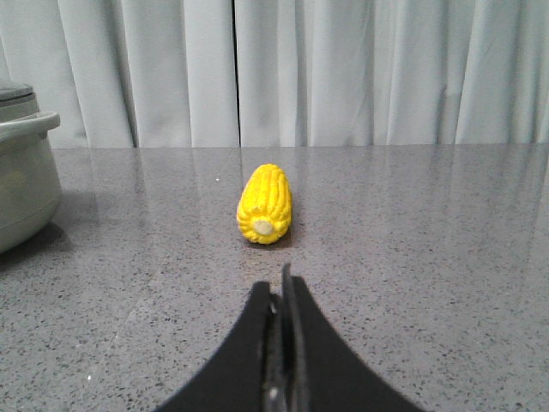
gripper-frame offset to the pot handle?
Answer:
left 7.7 in, up 0.2 in, forward 9.6 in
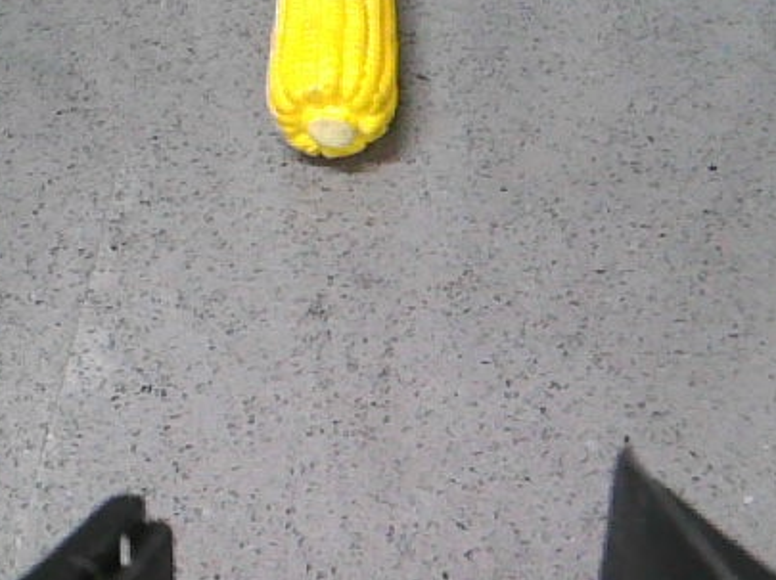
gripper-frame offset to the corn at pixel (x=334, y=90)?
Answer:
left 0.6 in, up 0.8 in, forward 10.2 in
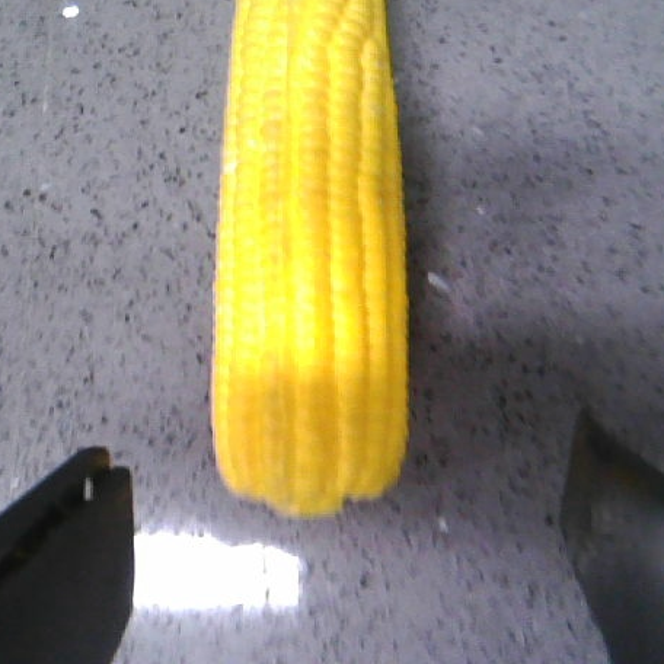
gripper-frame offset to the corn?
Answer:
left 0.3 in, up 0.5 in, forward 2.7 in
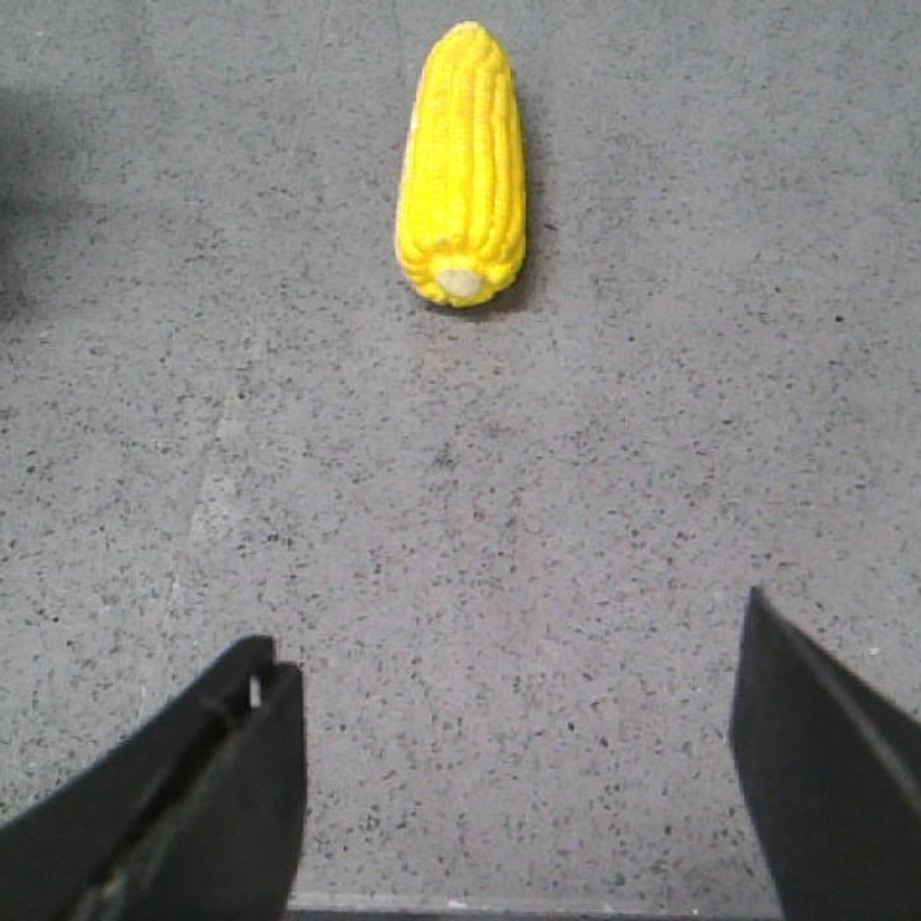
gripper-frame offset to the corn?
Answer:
left 0.7 in, up 0.8 in, forward 10.2 in
